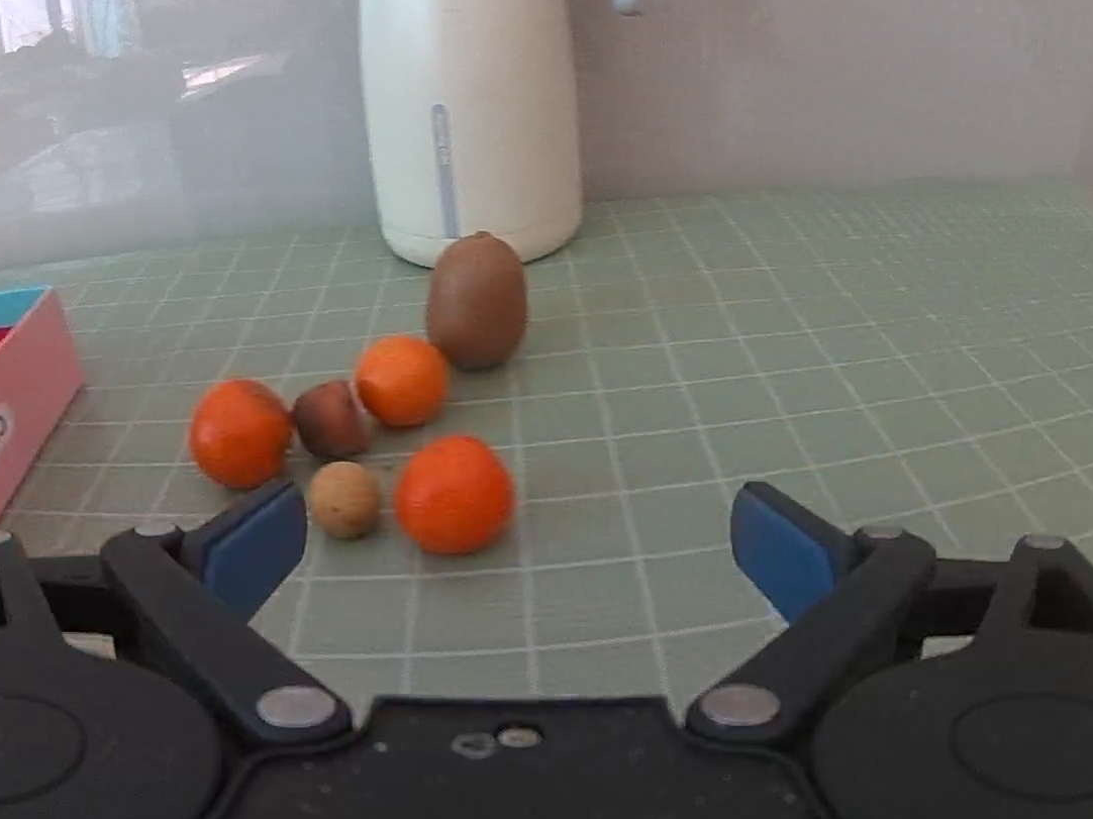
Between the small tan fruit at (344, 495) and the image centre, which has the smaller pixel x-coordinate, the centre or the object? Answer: the object
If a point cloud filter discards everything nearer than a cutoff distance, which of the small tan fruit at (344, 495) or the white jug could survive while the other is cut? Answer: the white jug
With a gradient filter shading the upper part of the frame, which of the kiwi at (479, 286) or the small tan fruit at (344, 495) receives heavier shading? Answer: the kiwi
